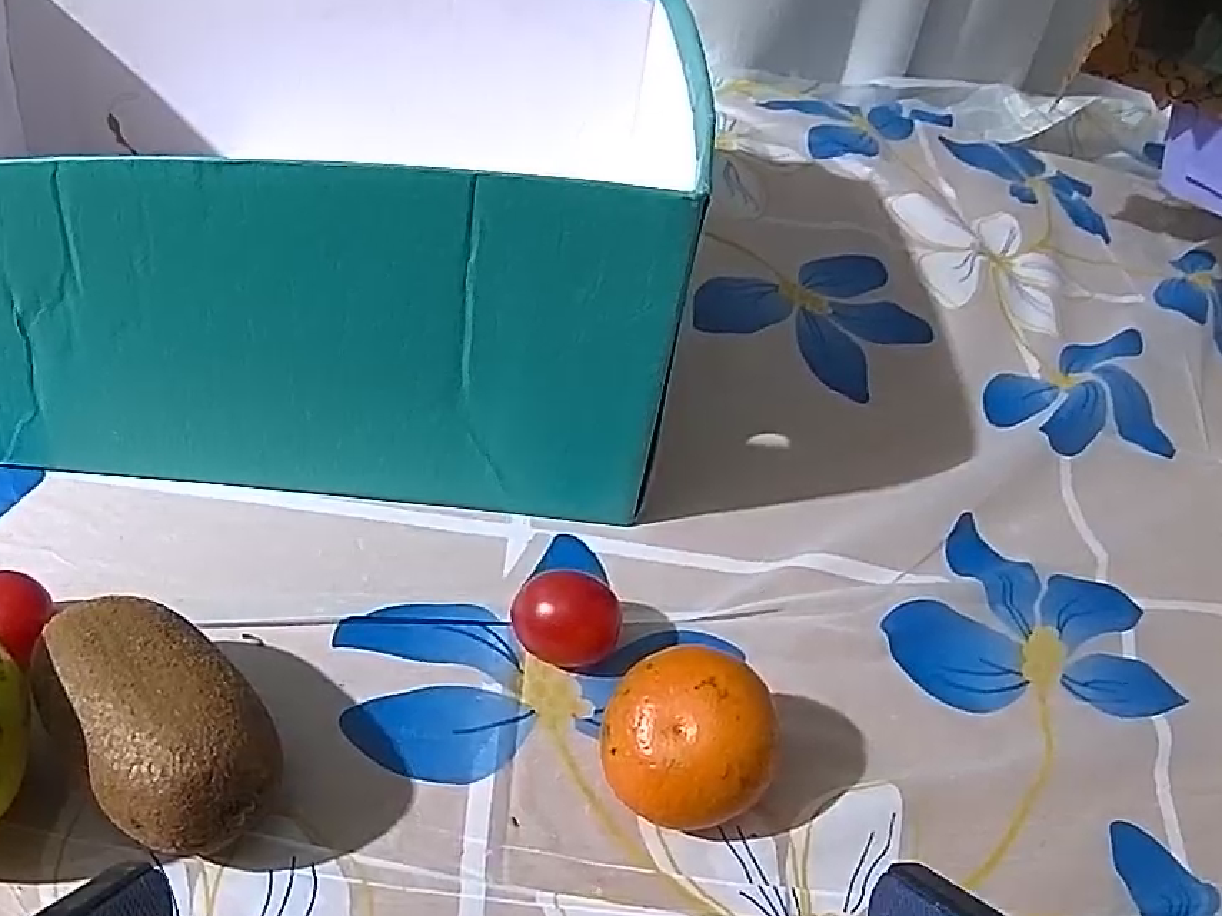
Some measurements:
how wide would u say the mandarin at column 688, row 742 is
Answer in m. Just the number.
0.039

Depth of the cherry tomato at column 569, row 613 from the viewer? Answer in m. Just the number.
0.268

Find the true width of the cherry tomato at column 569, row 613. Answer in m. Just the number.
0.028

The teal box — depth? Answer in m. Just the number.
0.237

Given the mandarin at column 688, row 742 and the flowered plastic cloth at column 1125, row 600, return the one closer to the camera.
mandarin

